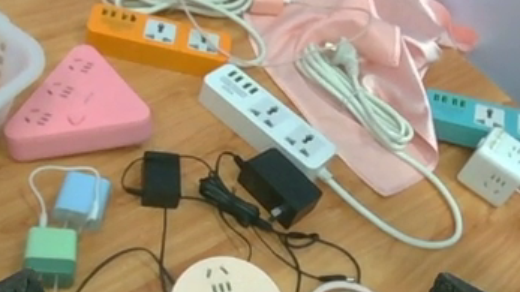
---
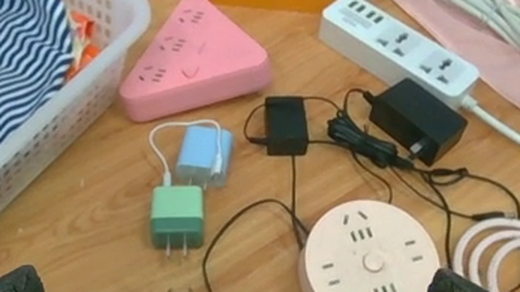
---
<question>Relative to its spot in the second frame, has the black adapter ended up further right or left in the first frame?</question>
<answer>left</answer>
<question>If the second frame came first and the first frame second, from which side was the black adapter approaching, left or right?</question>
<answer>right</answer>
